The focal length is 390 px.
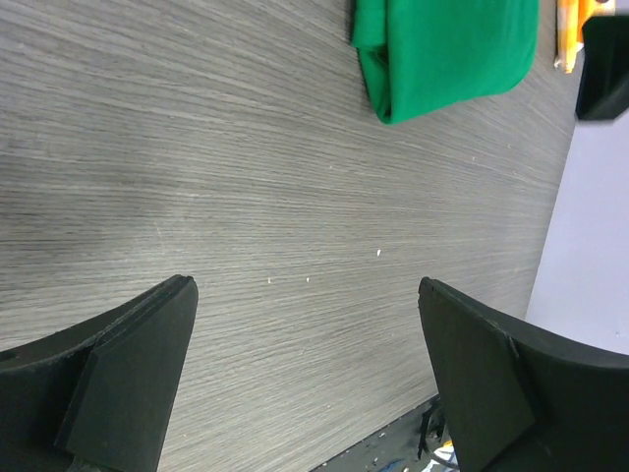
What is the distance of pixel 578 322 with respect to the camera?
676mm

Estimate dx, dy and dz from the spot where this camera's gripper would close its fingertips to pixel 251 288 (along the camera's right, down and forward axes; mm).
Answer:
(-35, 12, 84)

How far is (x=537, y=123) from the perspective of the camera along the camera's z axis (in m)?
0.520

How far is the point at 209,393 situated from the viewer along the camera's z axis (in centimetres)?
22.9

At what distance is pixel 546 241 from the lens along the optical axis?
0.700m

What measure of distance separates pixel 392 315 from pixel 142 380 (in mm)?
286

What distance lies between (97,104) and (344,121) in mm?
150

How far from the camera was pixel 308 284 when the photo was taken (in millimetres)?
268

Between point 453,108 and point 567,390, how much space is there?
0.335 metres

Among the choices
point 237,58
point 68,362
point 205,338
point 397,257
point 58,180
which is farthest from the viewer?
point 397,257

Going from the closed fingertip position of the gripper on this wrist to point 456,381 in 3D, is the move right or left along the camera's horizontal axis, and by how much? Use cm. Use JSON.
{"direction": "right", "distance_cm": 4.4}

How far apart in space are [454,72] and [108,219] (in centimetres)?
24.2

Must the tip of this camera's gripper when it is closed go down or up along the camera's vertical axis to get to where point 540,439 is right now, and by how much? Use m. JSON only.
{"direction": "down", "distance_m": 0.020}

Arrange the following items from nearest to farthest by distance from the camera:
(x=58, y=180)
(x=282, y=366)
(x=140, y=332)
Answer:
(x=140, y=332)
(x=58, y=180)
(x=282, y=366)

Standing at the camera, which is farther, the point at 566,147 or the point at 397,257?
the point at 566,147

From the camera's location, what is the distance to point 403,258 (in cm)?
35.1

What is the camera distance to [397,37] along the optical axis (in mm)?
237

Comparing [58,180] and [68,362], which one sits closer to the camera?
[68,362]

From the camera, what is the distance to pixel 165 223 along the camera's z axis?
18.6 cm

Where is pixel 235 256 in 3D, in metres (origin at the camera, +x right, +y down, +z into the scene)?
(-0.045, 0.010, 0.219)

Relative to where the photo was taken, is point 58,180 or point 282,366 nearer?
point 58,180

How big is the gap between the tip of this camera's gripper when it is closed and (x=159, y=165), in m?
0.091

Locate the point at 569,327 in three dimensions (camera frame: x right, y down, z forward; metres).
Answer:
(0.456, 0.161, 0.685)

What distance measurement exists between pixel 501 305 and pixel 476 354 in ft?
1.827

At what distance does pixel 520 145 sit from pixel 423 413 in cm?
36.0

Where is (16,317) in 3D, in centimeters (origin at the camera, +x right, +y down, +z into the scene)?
(-11.9, 3.1, 15.1)

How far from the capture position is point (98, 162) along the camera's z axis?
0.160m
